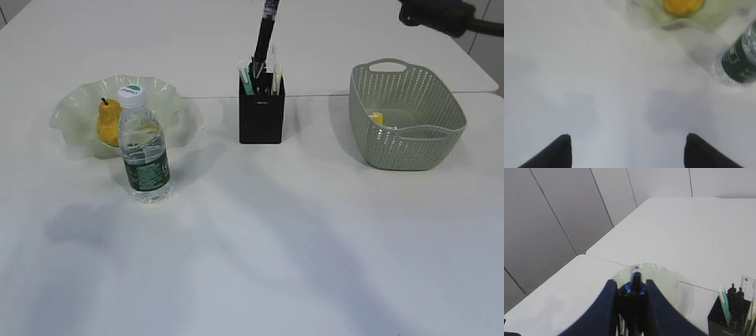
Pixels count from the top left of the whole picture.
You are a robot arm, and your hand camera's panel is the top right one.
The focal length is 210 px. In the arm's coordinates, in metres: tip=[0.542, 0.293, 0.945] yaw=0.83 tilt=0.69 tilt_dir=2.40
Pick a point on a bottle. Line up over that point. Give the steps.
Bottle: pixel (744, 58)
Where the gripper would land: (626, 156)
Gap right in the image ~ 0.135 m
Gap up in the image ~ 0.109 m
Image right, in the arm's axes = (cos(yaw), sin(yaw)) = (cos(0.83), sin(0.83)) = (0.675, 0.738)
Image up, in the arm's axes = (-sin(yaw), cos(yaw)) = (-0.738, 0.675)
Move = gap right * image right + gap up * image up = 0.135 * (0.675, 0.738) + 0.109 * (-0.738, 0.675) = (0.011, 0.173) m
New position = tip + move = (0.542, 0.293) + (0.011, 0.173) = (0.553, 0.466) m
Length of the move = sqrt(0.011**2 + 0.173**2) = 0.173 m
Lined up before the move (within 0.02 m)? 0.173 >= 0.02, so no
